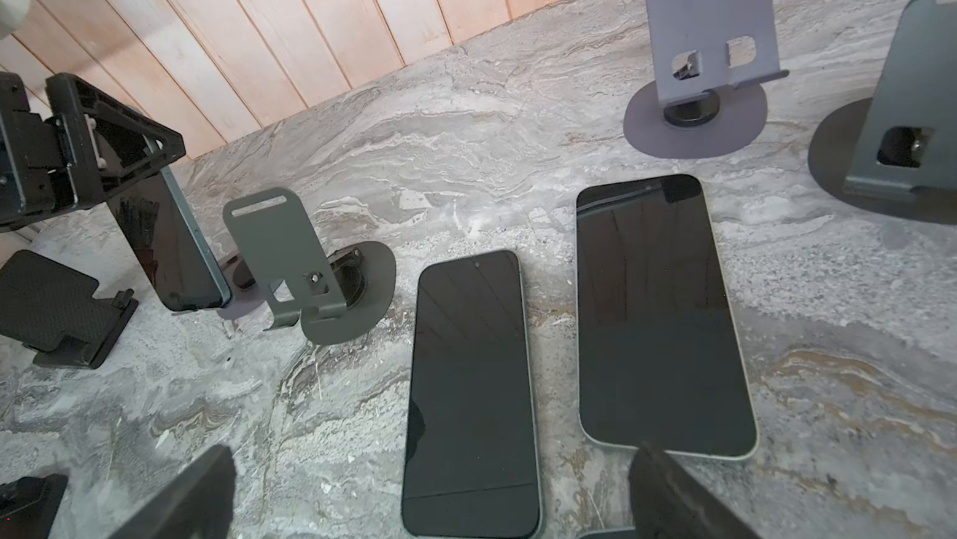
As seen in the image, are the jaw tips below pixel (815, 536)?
No.
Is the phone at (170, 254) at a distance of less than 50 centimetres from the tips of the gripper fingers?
Yes.
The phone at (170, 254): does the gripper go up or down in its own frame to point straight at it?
Down.
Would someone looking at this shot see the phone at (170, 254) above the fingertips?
Yes.
